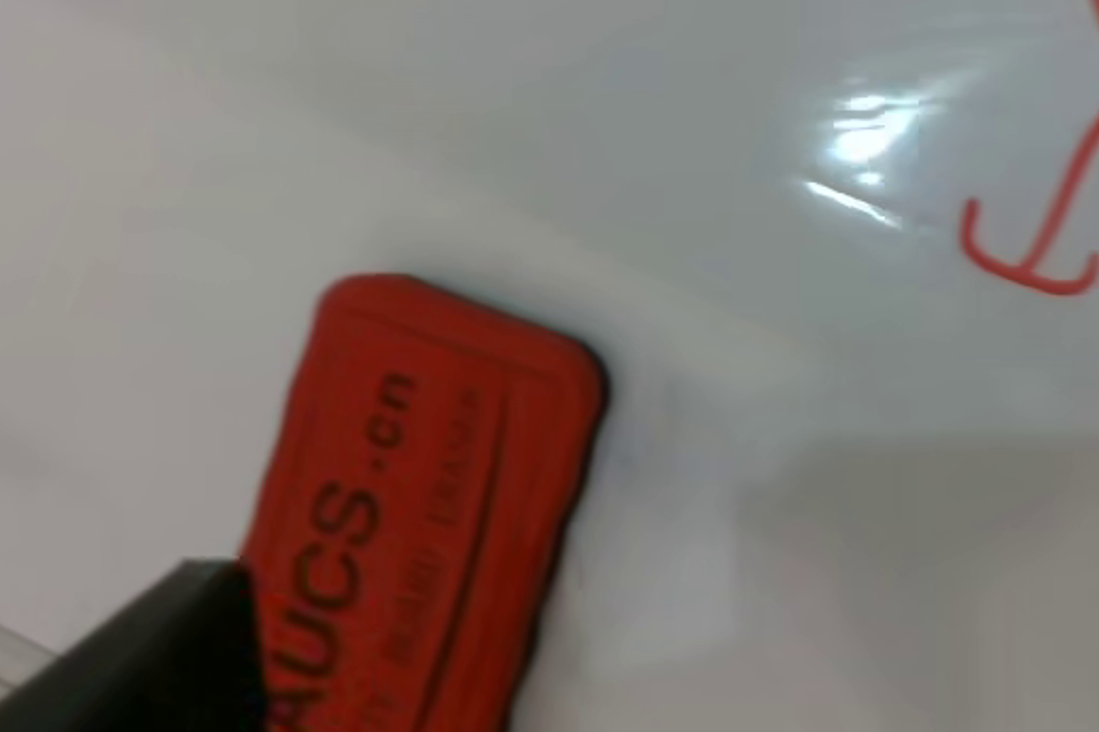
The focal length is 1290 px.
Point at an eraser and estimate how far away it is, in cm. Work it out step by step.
Location: (404, 550)
Opposite edges: (255, 510), (543, 599)
Size in the image = √((543 − 255)² + (599 − 510)²) = 301 px
True size ≈ 6.1 cm
Depth = focal length × true size ÷ size in the image = 1290 × 6.1 ÷ 301 = 26.1 cm
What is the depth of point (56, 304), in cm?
28.9
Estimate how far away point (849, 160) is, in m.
0.266
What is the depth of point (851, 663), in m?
0.266
